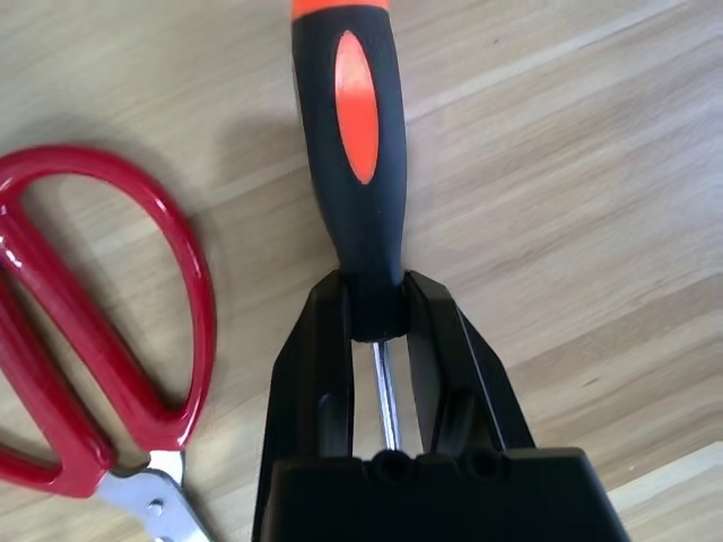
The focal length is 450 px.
Please verify whether the lens is less than 160 mm from the point at (320,150). Answer yes or no. -> yes
Along the viewing direction, how far away is the point at (693,220)? -> It's roughly 145 mm from the lens.
Distance of the scissors located at (90,339) from the lens? -> The scissors located at (90,339) sits about 135 mm away.
How much is the distance from the screwdriver located at (349,137) to the scissors located at (90,339)? -> That's roughly 99 mm.
Estimate the depth separation of the point at (454,255) relative to the point at (382,34). -> By about 37 mm.
